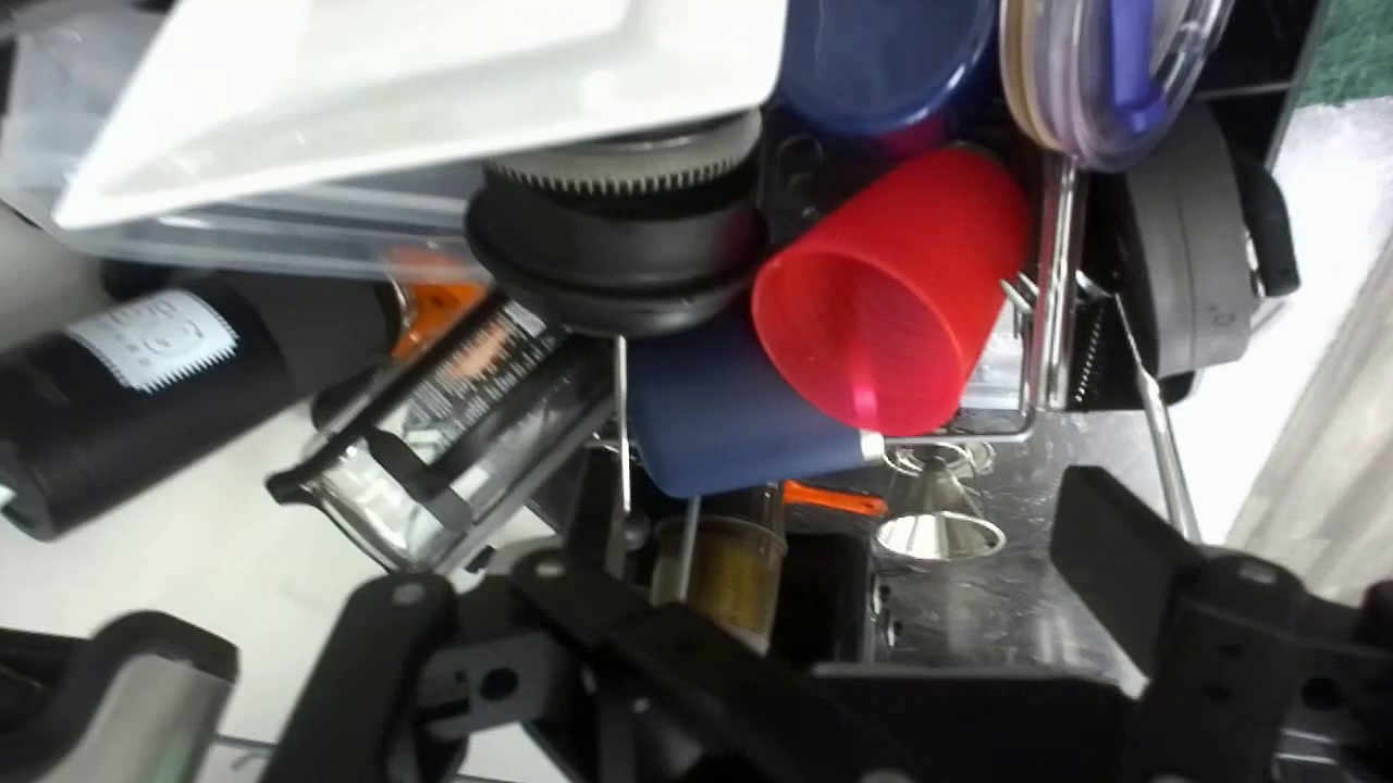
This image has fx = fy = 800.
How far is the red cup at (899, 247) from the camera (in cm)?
28.0
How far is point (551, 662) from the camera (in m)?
0.113
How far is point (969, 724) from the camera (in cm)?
8.7
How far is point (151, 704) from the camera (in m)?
0.209
